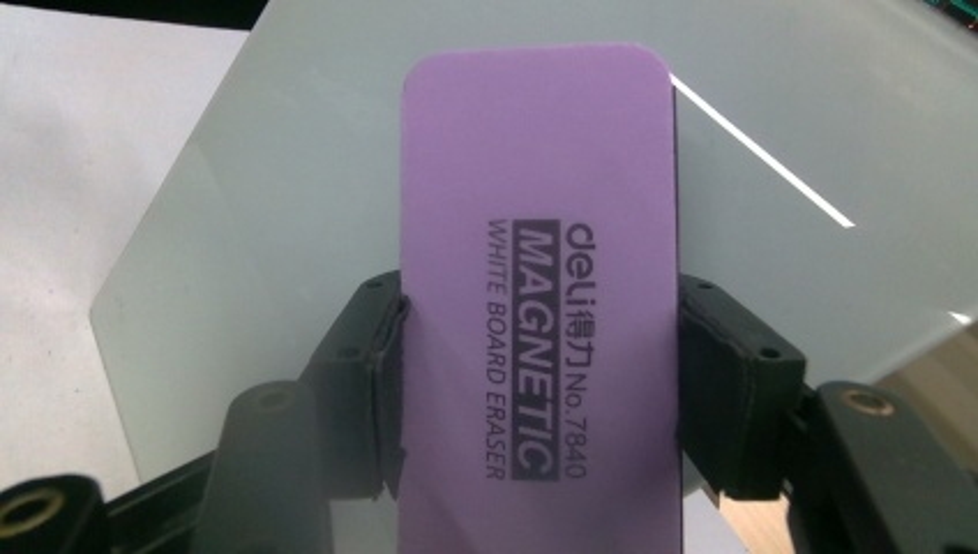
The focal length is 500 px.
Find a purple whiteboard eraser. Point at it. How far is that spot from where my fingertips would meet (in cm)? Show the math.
Where the fingertips would meet: pixel (527, 305), depth ~ 11.2 cm
Purple whiteboard eraser: pixel (540, 474), depth ~ 8.0 cm
Forward = object depth - fingertip depth = 8.0 - 11.2 = -3.2 cm
Right of the fingertips ~ 0.0 cm
Down from the fingertips ~ 2.5 cm
Straight-line distance = sqrt(forward**2 + right**2 + down**2) = sqrt((-3.2)**2 + 0.0**2 + 2.5**2) = 4.1 cm
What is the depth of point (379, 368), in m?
0.068
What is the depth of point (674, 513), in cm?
7.9
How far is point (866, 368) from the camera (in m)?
0.095
